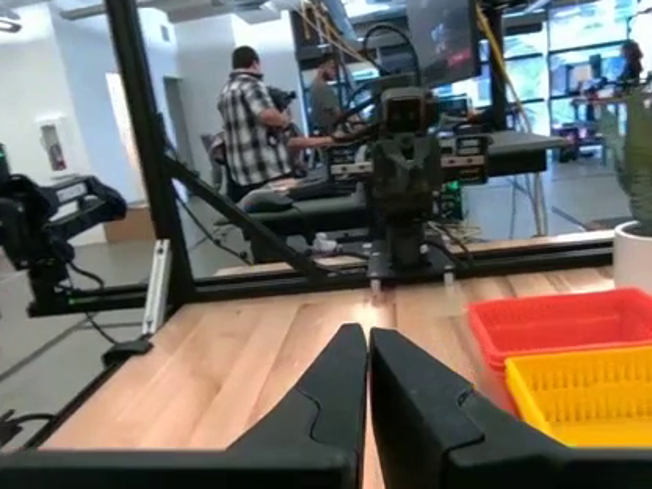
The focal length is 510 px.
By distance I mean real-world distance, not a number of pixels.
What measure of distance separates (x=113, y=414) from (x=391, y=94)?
0.46m

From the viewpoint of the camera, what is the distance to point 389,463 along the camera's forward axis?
0.276 feet

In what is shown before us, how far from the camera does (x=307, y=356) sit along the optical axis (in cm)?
57.4

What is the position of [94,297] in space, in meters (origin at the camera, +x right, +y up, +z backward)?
(-0.387, -0.088, -0.848)

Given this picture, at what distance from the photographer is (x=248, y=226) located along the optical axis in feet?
2.64

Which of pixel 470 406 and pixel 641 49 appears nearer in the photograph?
pixel 470 406

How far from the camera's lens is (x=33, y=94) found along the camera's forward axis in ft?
15.31

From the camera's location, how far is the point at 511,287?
27.13 inches

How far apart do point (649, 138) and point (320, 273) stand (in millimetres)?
451

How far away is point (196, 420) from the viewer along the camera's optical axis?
0.47 m

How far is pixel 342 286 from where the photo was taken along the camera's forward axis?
0.77 meters

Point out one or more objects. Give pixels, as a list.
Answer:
- person (243, 119)

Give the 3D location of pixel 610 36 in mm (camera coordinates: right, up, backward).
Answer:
(2340, 1708, -4227)

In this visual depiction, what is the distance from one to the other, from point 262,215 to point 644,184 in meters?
0.75

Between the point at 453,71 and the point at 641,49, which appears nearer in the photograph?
the point at 453,71

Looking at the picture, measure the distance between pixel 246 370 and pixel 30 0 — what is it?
16.344ft

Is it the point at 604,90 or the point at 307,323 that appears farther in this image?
the point at 604,90

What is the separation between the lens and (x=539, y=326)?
475 millimetres
